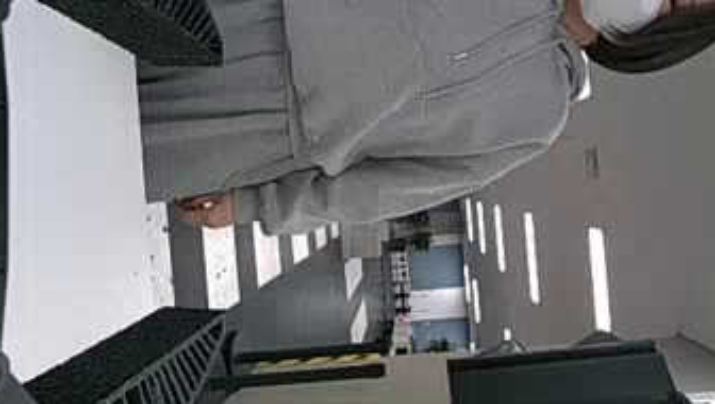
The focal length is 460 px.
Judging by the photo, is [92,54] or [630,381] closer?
[92,54]

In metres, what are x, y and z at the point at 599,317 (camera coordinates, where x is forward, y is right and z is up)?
(3.978, 2.151, -1.036)

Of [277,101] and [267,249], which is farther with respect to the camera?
[267,249]

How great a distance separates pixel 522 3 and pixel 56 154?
635 mm

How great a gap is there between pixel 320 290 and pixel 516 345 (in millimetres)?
3499

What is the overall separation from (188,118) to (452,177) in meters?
0.417

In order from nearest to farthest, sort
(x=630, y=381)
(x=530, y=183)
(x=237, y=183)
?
1. (x=237, y=183)
2. (x=630, y=381)
3. (x=530, y=183)

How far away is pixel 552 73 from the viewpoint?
0.698 meters

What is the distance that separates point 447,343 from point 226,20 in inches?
440.17

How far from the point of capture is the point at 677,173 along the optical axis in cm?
263.0

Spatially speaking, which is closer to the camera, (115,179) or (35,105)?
(35,105)

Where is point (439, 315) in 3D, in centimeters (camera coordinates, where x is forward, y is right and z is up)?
(1134.1, 203.0, -279.5)

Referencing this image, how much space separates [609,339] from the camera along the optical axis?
5.544ft

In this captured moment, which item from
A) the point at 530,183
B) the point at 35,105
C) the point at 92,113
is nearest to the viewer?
the point at 35,105

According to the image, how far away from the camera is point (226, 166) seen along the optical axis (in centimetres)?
73.9

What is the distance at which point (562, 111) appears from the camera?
719 mm

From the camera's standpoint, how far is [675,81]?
100.81 inches

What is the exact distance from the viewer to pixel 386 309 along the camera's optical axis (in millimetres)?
11671

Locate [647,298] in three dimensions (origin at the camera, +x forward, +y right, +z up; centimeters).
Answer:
(311.9, 205.2, -68.7)

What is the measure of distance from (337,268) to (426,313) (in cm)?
584.4

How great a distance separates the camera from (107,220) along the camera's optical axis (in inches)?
22.02

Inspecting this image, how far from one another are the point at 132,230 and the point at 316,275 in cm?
441.0

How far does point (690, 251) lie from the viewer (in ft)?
8.444
